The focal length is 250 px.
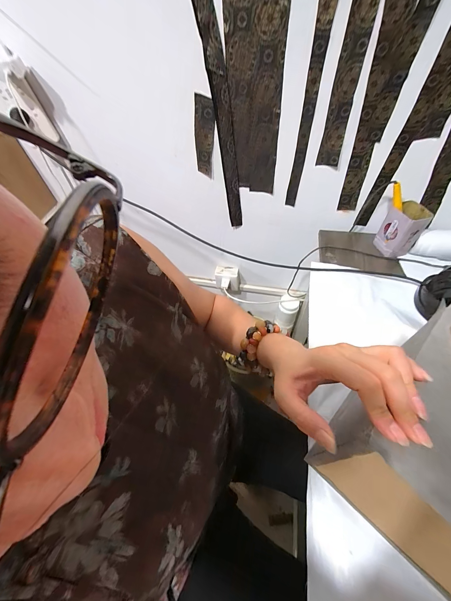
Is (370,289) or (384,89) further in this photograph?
(370,289)

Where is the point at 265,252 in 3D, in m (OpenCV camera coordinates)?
(0.134, -0.159, 0.833)

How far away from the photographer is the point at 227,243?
33.52 inches

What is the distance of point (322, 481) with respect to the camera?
387 mm

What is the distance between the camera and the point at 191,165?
68.5cm

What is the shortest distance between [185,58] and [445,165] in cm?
59.6

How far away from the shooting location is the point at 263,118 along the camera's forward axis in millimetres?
545

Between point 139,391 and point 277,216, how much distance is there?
655 millimetres

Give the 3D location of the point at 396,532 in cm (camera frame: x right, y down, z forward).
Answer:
(22.6, 30.5, 33.1)

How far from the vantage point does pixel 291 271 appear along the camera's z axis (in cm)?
91.4

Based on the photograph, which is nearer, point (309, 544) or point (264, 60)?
point (309, 544)

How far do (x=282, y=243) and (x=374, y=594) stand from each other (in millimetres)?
730

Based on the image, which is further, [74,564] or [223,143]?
[223,143]

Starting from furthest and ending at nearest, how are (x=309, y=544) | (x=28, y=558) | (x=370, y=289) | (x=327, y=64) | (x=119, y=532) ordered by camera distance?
(x=370, y=289), (x=327, y=64), (x=309, y=544), (x=119, y=532), (x=28, y=558)

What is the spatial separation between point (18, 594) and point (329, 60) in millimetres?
727

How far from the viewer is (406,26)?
1.315ft

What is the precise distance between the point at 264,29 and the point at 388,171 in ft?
1.263

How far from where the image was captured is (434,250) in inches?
24.44

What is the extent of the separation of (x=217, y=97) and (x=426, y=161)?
47.4cm

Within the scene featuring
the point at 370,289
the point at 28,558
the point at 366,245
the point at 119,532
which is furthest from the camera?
the point at 366,245

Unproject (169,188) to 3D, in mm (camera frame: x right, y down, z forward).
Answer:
(-171, -344, 770)

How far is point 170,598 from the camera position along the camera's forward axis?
1.258ft

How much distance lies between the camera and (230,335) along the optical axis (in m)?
0.400
